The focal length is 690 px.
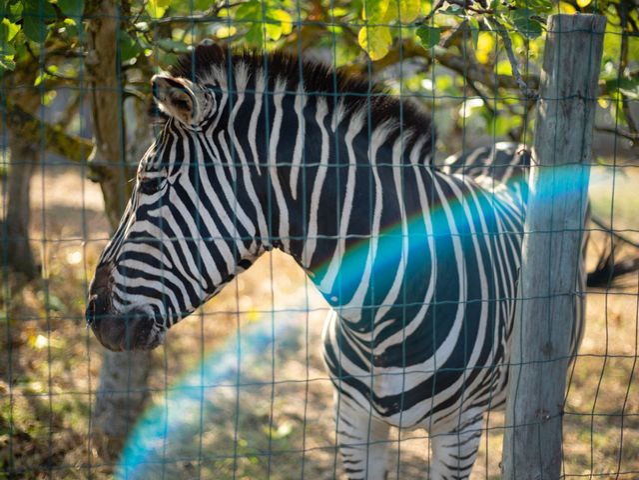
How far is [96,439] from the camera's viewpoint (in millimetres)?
4117

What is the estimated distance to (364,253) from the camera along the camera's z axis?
2.59m

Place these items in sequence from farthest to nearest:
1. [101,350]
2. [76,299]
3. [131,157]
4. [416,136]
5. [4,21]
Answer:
[76,299], [101,350], [131,157], [416,136], [4,21]

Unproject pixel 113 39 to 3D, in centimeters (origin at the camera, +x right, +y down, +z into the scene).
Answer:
(-99, -96, 332)

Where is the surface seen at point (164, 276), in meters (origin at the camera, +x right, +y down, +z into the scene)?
(-0.54, 0.13, 2.40)

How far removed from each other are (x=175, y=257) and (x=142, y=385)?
2.10 metres

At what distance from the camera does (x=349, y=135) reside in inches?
102

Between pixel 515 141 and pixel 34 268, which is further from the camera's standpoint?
pixel 34 268

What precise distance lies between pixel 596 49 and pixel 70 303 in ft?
17.6

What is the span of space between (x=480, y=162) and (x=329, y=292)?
8.69 ft

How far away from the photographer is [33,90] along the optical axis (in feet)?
14.5

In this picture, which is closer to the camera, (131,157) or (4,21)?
(4,21)

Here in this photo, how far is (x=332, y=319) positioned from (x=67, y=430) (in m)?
2.00

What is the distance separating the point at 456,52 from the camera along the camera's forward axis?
5570 millimetres

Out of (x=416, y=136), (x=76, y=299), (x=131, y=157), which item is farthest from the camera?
(x=76, y=299)

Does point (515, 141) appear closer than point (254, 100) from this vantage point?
No

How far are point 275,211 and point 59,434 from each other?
247 centimetres

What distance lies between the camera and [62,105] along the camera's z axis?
661 inches

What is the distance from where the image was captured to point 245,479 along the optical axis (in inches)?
160

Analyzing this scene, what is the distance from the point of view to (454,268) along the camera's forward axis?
2779 mm

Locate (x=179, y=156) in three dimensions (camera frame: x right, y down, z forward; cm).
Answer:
(-49, -29, 242)

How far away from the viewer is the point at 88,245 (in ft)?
26.2

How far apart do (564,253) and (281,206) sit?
1034 mm
